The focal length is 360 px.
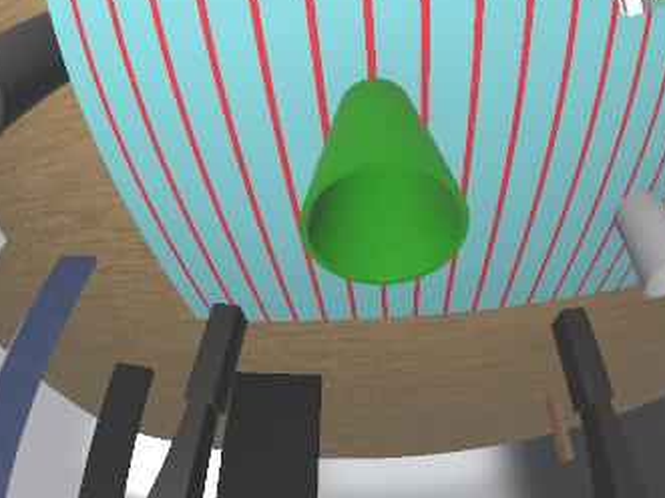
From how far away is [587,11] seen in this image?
149mm

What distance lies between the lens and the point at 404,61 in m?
0.194

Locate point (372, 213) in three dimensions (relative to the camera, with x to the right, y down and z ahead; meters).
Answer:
(0.022, -0.019, 0.193)

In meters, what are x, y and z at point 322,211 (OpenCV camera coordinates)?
(-0.005, -0.017, 0.168)

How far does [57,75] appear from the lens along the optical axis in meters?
0.259

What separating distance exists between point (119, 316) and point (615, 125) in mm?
2128

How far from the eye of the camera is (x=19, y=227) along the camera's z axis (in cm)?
130.6

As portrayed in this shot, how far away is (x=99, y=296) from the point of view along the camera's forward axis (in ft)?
5.314

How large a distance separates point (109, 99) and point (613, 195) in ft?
1.403

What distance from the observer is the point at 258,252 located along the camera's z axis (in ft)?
1.063

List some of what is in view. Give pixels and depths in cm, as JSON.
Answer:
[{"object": "cup", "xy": [382, 203], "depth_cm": 19.7}]

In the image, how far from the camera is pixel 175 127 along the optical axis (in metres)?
0.235

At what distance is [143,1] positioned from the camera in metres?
0.168

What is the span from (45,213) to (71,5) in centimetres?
149.8
